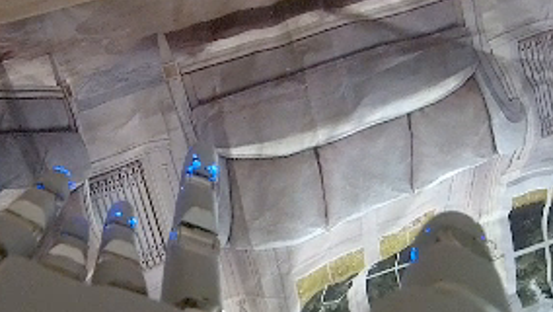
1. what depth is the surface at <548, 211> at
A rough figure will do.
1.07 m
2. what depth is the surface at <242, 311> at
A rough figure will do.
0.88 m
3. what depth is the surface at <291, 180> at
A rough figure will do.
0.79 m
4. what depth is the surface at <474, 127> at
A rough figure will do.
0.91 m
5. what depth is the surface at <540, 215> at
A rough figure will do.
1.07 m
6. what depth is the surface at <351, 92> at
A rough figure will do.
0.80 m
